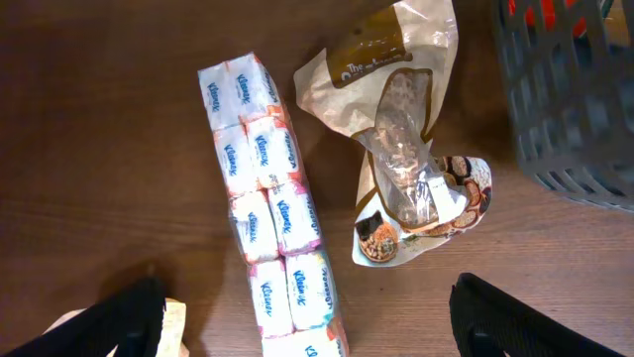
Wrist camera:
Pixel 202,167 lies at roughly 13 inches from the camera.
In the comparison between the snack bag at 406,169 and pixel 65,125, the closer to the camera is the snack bag at 406,169.
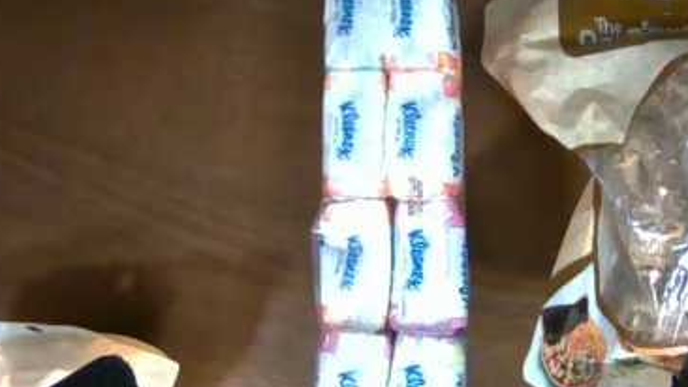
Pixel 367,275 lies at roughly 10 inches from the camera.
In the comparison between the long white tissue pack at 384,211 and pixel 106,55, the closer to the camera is the long white tissue pack at 384,211.
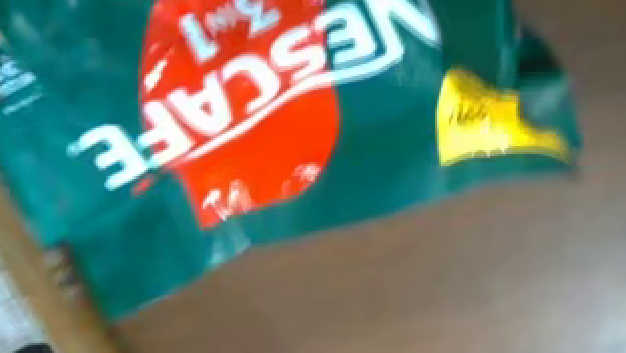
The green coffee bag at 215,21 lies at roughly 8 inches from the camera.
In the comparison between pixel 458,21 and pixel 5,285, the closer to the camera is pixel 458,21.
